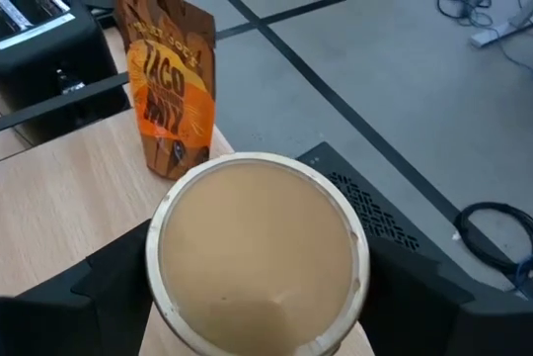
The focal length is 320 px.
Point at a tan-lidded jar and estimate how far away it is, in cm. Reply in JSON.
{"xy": [255, 253], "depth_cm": 8.8}
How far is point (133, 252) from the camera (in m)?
0.079
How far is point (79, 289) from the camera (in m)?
0.060
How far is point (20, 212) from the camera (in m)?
0.209
